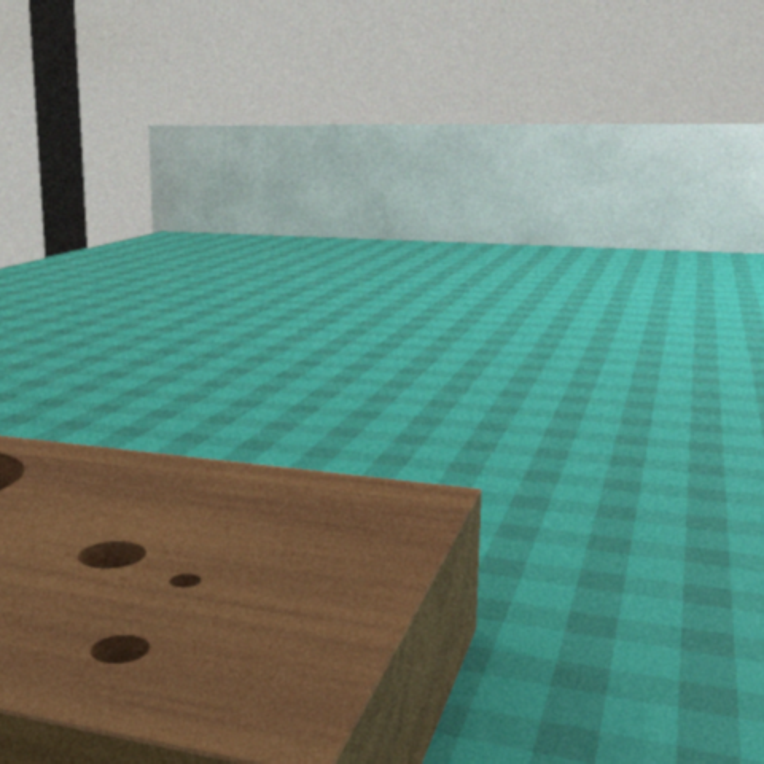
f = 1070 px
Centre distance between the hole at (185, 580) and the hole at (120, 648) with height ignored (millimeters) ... 30mm
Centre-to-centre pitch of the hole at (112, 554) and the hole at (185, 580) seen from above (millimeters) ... 22mm
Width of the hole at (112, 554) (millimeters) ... 15mm
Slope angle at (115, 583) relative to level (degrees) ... 0 degrees
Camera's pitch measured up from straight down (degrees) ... 76 degrees
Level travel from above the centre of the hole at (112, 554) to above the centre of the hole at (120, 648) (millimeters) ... 43mm
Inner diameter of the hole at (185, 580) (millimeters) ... 7mm
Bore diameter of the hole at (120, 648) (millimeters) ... 11mm
